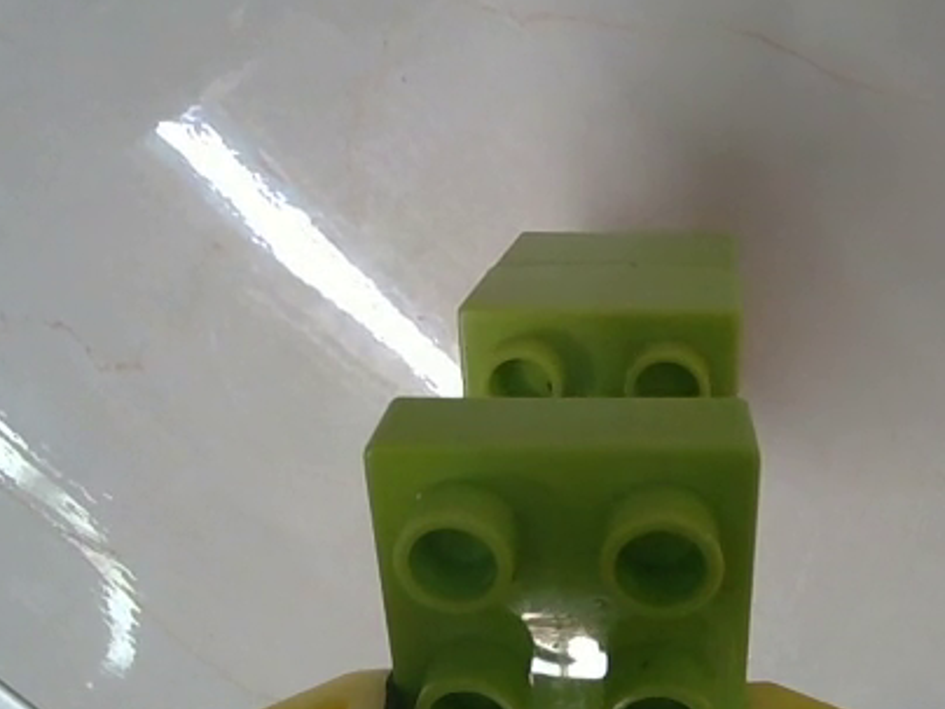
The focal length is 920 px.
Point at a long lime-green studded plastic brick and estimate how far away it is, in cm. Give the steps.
Location: (564, 539)
Edges: (396, 676), (742, 676)
Apparent size = 742 - 396 = 346 px
Actual size ≈ 3.1 cm
Distance = focal length × actual size / apparent size = 920 × 3.1 / 346 = 8.2 cm
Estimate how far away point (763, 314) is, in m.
0.177
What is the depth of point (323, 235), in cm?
18.4
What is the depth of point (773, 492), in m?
0.192
